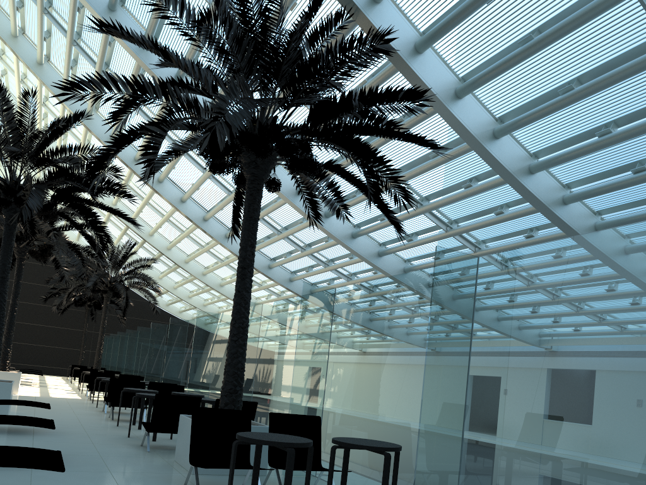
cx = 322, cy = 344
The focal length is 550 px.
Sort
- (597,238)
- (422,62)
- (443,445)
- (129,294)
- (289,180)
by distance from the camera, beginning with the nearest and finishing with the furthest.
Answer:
(597,238)
(443,445)
(422,62)
(289,180)
(129,294)

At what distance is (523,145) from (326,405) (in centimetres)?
589

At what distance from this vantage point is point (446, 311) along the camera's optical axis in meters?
5.06

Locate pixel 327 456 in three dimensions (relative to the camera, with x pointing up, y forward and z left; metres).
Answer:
(-1.49, 7.36, -0.06)

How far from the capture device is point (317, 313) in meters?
7.63

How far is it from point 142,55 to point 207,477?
10.3m

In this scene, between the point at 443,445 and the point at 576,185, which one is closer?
the point at 443,445

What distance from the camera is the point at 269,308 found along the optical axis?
9969 mm

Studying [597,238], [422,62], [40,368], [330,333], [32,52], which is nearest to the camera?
[597,238]

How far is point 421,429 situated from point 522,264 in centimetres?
169

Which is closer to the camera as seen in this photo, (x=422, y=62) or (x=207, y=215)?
(x=422, y=62)

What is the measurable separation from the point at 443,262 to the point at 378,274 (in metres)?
12.0

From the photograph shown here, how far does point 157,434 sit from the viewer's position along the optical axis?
10.5 m

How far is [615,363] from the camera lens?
3872mm

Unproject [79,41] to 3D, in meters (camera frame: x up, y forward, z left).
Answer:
(8.29, 15.06, 6.68)

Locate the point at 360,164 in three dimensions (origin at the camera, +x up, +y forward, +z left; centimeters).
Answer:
(233, 710, -48)

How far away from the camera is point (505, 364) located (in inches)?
188

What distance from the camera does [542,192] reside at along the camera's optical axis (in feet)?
31.8

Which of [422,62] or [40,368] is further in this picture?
[40,368]

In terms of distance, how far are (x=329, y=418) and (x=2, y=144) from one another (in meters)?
8.55

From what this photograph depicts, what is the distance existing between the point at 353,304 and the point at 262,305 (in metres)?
3.39

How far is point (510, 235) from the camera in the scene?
12485 mm

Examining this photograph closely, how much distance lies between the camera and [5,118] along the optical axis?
10.6 m
